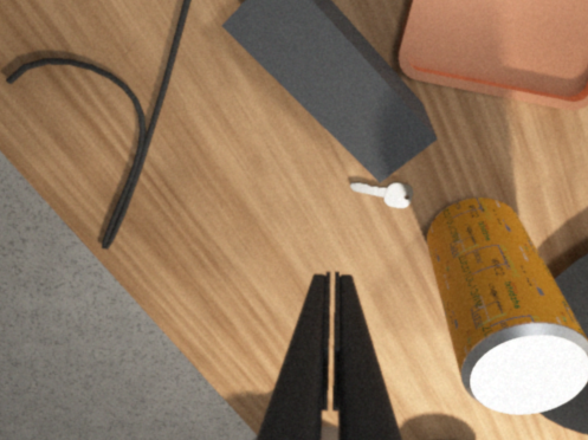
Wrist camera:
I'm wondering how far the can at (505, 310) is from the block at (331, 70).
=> 146mm
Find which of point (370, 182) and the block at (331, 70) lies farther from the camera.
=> Point (370, 182)
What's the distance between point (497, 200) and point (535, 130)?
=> 52mm
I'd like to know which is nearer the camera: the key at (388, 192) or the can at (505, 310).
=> The can
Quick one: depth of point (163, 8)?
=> 276mm
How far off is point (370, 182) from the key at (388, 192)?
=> 14mm
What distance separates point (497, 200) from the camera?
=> 322mm
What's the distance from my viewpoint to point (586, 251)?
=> 346mm
